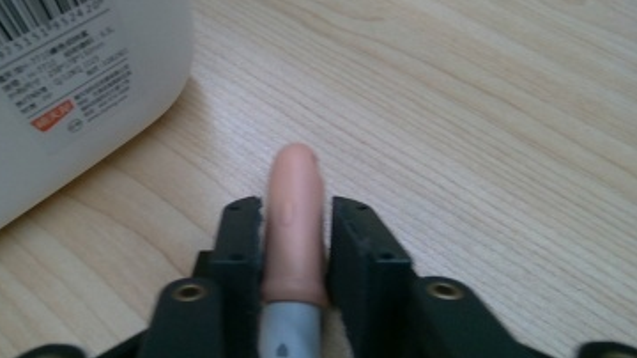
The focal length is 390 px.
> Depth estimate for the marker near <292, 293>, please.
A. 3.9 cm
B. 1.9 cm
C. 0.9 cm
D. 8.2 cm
D.
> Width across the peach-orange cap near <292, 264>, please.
1.3 cm
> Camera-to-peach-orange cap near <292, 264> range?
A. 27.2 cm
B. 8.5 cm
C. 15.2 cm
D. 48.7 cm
B.
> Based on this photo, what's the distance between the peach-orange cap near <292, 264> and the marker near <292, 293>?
0.6 cm
